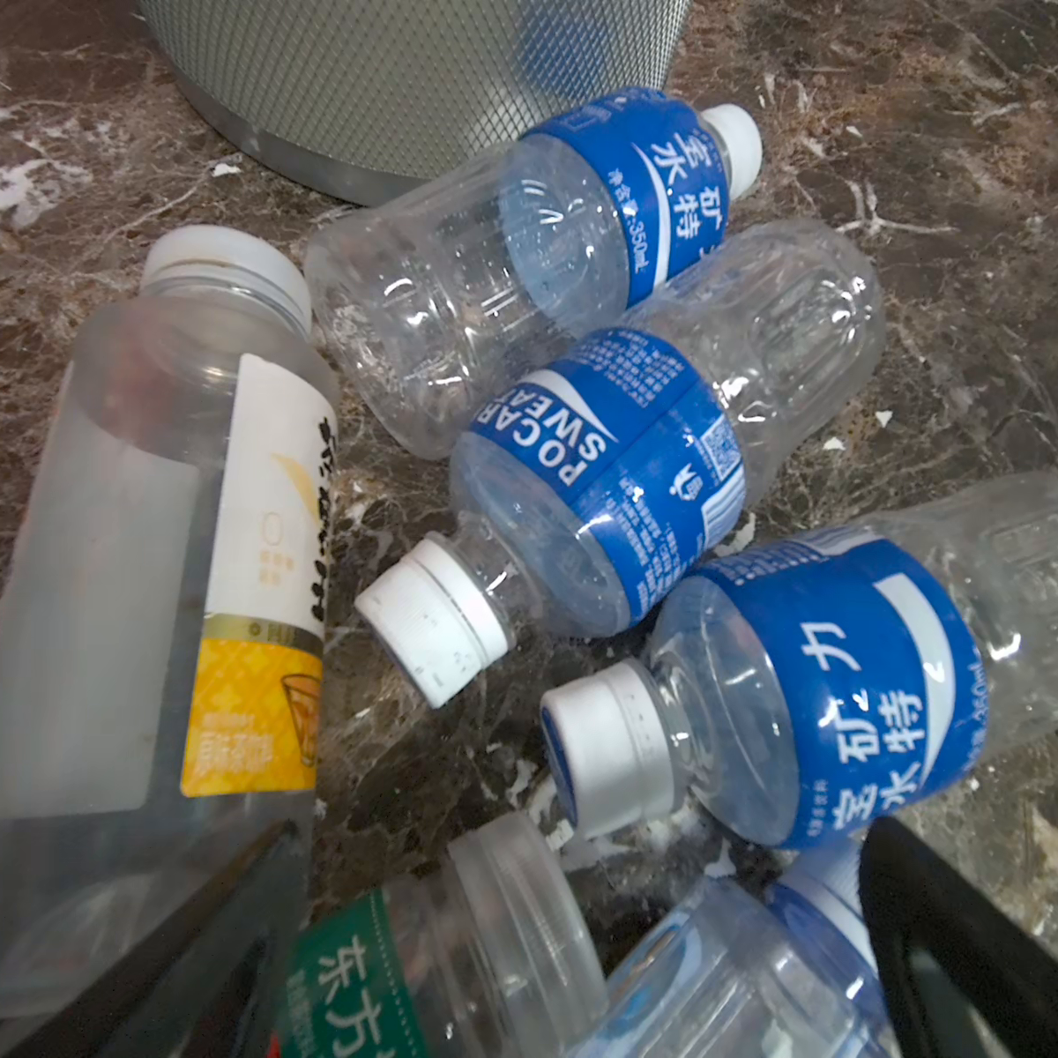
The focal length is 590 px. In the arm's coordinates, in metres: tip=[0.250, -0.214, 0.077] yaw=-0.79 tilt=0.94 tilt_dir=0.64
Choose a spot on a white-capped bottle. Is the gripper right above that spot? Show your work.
White-capped bottle: at (609, 465)
Where the gripper would land: (551, 848)
Error right in the image ≈ 0.007 m
Error up in the image ≈ 0.069 m
Image right, in the arm's axes = (cos(yaw), sin(yaw)) = (cos(-0.79), sin(-0.79)) = (0.704, -0.710)
Image up, in the arm's axes = (-sin(yaw), cos(yaw)) = (0.710, 0.704)
Move = error right × image right + error up × image up = 0.007 × (0.704, -0.710) + 0.069 × (0.710, 0.704) = (0.054, 0.044) m
New position = tip + move = (0.250, -0.214) + (0.054, 0.044) = (0.304, -0.170) m
Length of the move = √(0.054² + 0.044²) = 0.070 m
Lined up (within 0.02 m)? 0.070 ≥ 0.02, so no
